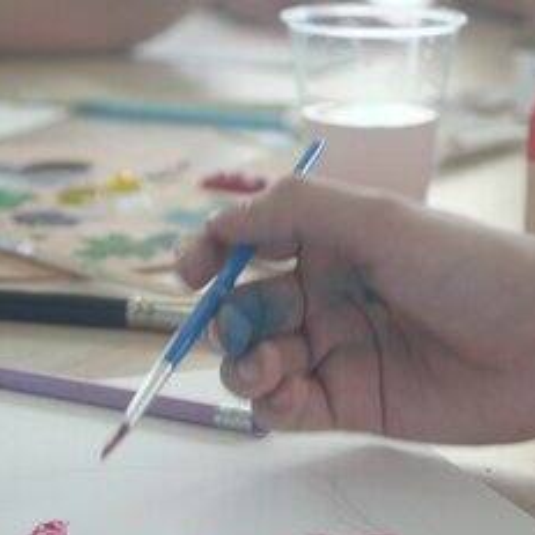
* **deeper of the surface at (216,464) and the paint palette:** paint palette
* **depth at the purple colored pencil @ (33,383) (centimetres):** 112.1
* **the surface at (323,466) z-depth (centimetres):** 106.0
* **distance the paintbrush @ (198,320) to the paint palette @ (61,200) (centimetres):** 30.8
